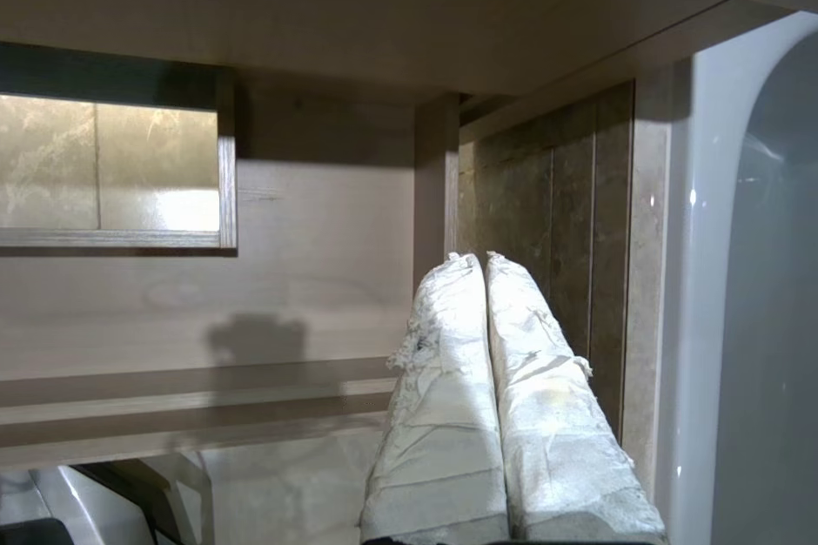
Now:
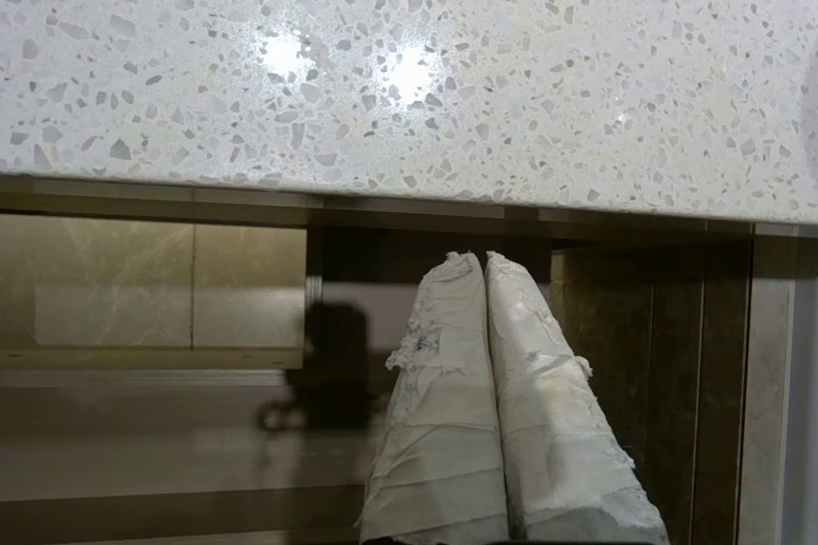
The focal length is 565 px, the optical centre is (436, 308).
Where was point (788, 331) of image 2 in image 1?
[666, 167]
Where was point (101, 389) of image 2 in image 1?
[3, 267]
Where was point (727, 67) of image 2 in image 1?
out of view
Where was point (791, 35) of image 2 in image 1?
out of view
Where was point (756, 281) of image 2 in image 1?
[638, 122]
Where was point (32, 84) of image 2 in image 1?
out of view
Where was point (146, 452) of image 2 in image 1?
[58, 332]
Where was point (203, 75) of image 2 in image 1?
out of view
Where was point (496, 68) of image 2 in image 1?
out of view
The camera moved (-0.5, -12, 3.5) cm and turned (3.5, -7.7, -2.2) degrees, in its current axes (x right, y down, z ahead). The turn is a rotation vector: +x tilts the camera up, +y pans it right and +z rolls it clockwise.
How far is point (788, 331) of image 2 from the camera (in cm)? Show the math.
Match in image 1: (666, 167)
Lens distortion: small
With the camera's turn undone = (666, 167) rotated by (-3.5, 7.7, 2.2) degrees = (761, 206)
Shift in y = 206 - 331 = -125 px
Pixels from centre = 206 - 308 = -102 px
Depth = (focal length · move down - pixels from centre · move ahead) / shift = (565 · (-12) - (-102) · 3.5) / (-125) = (-6780 - (-357)) / (-125) = -6423 / (-125) = 51.4 cm
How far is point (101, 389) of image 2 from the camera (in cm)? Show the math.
Match in image 1: (3, 267)
Lens distortion: small
With the camera's turn undone = (3, 267) rotated by (-3.5, 7.7, 2.2) degrees = (115, 290)
Shift in y = 290 - 389 = -99 px
Pixels from centre = 290 - 308 = -18 px
Depth = (focal length · move down - pixels from centre · move ahead) / shift = (565 · (-12) - (-18) · 3.5) / (-99) = (-6780 - (-63)) / (-99) = -6717 / (-99) = 67.8 cm
